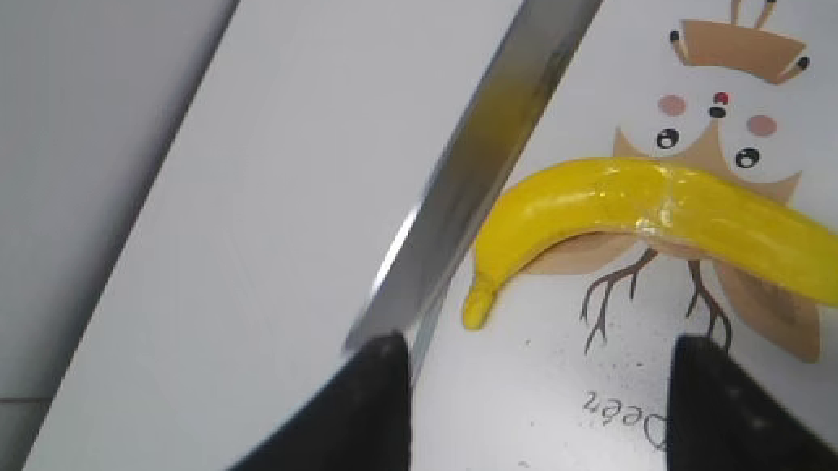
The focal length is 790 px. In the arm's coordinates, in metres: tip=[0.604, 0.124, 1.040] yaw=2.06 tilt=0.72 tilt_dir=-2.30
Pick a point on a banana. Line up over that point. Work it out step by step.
Banana: at (656, 201)
Going straight down, the gripper lands at: (689, 427)
Gap right in the image ≈ -0.007 m
Gap up in the image ≈ 0.095 m
Image right, in the arm's axes = (cos(yaw), sin(yaw)) = (cos(2.06), sin(2.06)) = (-0.470, 0.883)
Image up, in the arm's axes = (-sin(yaw), cos(yaw)) = (-0.883, -0.470)
Move = gap right * image right + gap up * image up = -0.007 * (-0.470, 0.883) + 0.095 * (-0.883, -0.470) = (-0.081, -0.051) m
New position = tip + move = (0.604, 0.124) + (-0.081, -0.051) = (0.523, 0.073) m
Distance to move = sqrt((-0.081)^2 + (-0.051)^2) = 0.096 m
Lined up before the move (within 0.02 m)? 0.096 >= 0.02, so no
